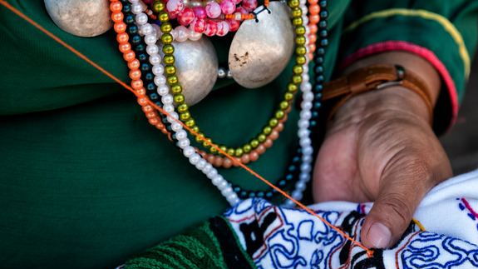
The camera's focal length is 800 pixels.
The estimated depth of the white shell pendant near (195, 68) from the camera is 48.7 cm.
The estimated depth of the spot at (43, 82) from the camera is 46.1 cm.
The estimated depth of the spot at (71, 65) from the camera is 45.8 cm.
